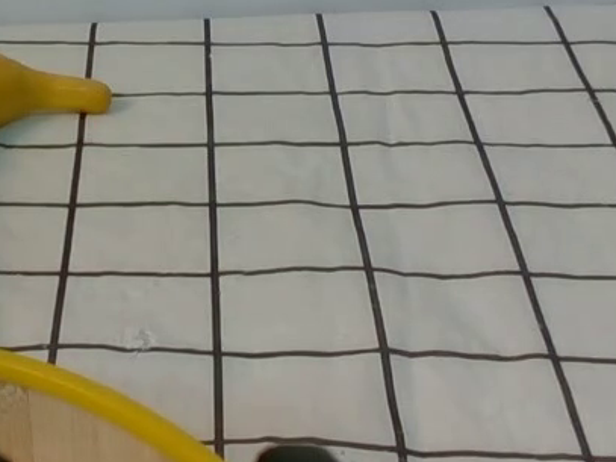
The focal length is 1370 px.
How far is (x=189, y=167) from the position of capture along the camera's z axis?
48.1cm

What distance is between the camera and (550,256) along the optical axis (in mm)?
445

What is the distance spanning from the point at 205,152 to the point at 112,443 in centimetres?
21.6

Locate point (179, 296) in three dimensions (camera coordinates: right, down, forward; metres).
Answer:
(-0.039, 0.020, 0.416)

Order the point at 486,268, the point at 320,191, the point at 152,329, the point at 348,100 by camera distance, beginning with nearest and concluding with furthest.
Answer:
the point at 152,329 → the point at 486,268 → the point at 320,191 → the point at 348,100

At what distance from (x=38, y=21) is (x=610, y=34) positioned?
0.235 metres

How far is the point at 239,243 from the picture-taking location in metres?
0.442

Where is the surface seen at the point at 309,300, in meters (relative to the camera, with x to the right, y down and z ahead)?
(0.000, 0.021, 0.419)

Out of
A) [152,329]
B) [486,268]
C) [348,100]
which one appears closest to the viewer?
[152,329]

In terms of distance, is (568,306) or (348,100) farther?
(348,100)

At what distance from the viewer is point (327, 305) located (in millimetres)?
418

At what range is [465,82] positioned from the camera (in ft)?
1.777

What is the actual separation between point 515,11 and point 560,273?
0.625 ft

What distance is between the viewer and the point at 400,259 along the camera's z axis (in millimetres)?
440

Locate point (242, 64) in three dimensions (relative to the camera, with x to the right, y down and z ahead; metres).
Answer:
(-0.026, -0.066, 0.549)

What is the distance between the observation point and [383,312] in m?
0.416

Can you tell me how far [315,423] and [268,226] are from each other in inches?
3.74

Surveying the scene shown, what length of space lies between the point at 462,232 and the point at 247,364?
9.7 centimetres

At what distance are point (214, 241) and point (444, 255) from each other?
7.2 centimetres

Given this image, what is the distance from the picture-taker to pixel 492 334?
0.411 m

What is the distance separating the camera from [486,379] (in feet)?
1.291

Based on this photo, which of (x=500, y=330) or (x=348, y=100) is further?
(x=348, y=100)
